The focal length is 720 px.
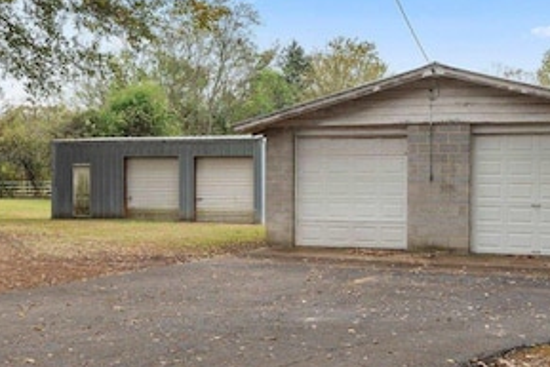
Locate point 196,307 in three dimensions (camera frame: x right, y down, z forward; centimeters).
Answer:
(-85, 135, 781)

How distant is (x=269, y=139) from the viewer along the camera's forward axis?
1384 cm

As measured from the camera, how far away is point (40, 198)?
4023 centimetres

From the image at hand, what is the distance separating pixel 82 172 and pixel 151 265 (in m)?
12.5

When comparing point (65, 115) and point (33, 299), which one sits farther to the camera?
point (65, 115)

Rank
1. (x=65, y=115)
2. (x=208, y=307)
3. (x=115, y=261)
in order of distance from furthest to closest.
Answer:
(x=65, y=115) > (x=115, y=261) > (x=208, y=307)

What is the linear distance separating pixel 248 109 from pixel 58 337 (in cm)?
3810

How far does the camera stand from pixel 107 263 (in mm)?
11677

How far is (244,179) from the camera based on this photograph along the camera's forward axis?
21991 mm

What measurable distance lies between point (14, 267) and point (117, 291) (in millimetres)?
2881

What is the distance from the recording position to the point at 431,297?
849cm

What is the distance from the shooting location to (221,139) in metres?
21.7

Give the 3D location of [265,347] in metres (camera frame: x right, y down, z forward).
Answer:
(-0.08, 1.37, 5.97)

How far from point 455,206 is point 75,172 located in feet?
47.6

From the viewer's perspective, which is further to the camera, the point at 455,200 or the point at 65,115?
the point at 65,115

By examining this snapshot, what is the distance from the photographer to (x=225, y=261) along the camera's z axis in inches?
474

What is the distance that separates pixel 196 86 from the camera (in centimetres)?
4344

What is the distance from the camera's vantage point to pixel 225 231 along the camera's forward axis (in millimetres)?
18482

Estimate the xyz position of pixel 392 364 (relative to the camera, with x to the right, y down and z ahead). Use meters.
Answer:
(0.90, 1.38, 5.44)

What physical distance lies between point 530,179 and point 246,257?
509 centimetres

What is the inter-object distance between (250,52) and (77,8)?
92.8ft

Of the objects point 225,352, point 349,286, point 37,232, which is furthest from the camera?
point 37,232

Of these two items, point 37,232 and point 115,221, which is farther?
point 115,221
